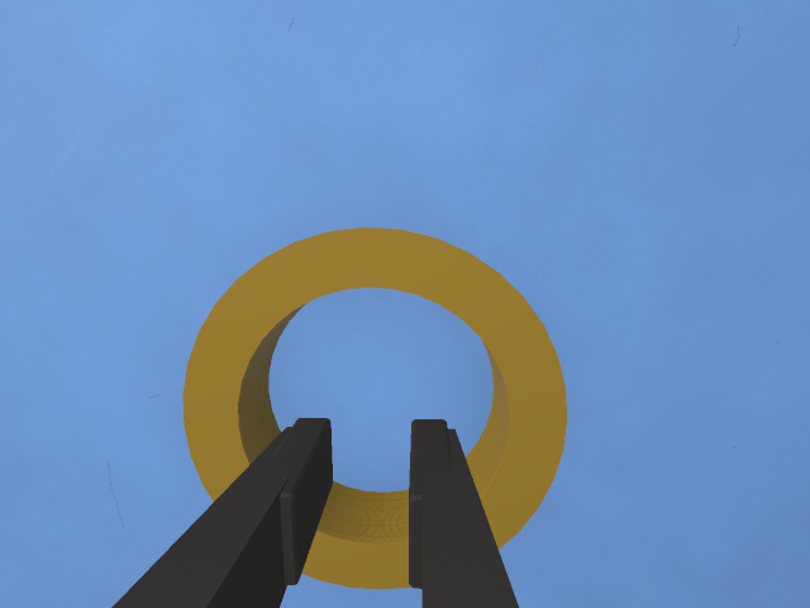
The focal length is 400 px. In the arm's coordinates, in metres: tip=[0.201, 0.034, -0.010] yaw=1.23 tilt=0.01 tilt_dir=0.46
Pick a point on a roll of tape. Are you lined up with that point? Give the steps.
Roll of tape: at (353, 516)
Spot straight below the gripper: (386, 376)
Offset right in the picture ≈ -0.011 m
Offset up in the picture ≈ -0.042 m
Picture right, in the arm's axes = (cos(yaw), sin(yaw)) = (cos(1.23), sin(1.23)) = (0.334, 0.942)
Picture up, in the arm's axes = (-sin(yaw), cos(yaw)) = (-0.942, 0.334)
Move = offset right · picture right + offset up · picture up = -0.011 · (0.334, 0.942) + (-0.042) · (-0.942, 0.334) = (0.036, -0.024) m
Target = tip + move = (0.201, 0.034) + (0.036, -0.024) = (0.237, 0.010) m
Distance to move = √(0.036² + (-0.024)²) = 0.043 m
Lined up (within 0.02 m)? 0.043 ≥ 0.02, so no
